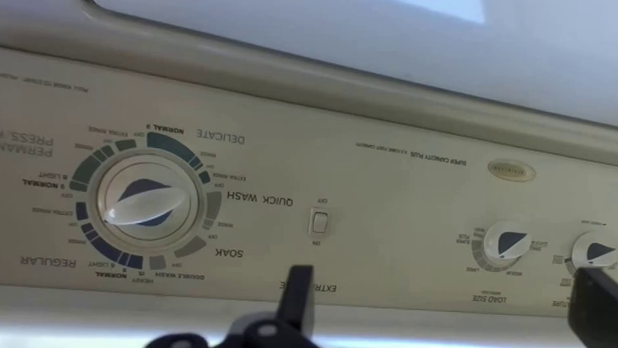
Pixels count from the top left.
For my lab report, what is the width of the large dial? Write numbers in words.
nine centimetres

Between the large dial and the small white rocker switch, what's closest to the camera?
the large dial

